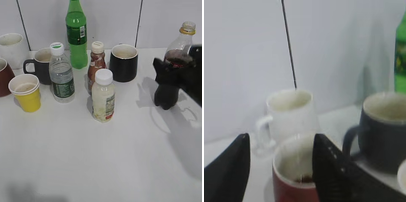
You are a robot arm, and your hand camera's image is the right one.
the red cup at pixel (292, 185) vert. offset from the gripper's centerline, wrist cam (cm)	down by 7.5
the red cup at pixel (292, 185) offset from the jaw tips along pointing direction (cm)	5.3
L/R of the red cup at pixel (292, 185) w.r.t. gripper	right
